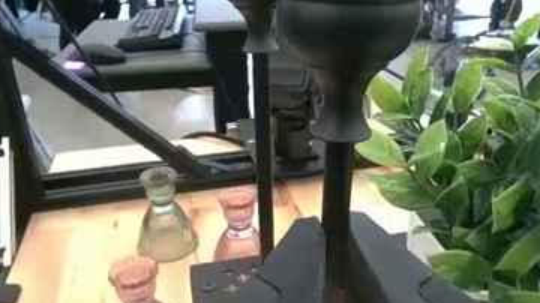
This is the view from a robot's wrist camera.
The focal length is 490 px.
Q: Need to know if the surface at x=29, y=246 is further from the camera than the surface at x=249, y=302. Answer yes or no.
A: Yes.
Q: Need to know if the surface at x=171, y=276 is further from the camera than the black candle holder at x=324, y=57. Answer yes or no.
A: Yes.
Q: Need to know if the surface at x=242, y=30 is further from the camera than the surface at x=500, y=129. Answer yes or no.
A: Yes.
Q: Need to know if the surface at x=501, y=56 is further from the camera than the surface at x=297, y=17. Answer yes or no.
A: Yes.
Q: Give an estimate of the distance between the black candle holder at x=324, y=57 and the surface at x=501, y=56.
A: 18.1 centimetres.
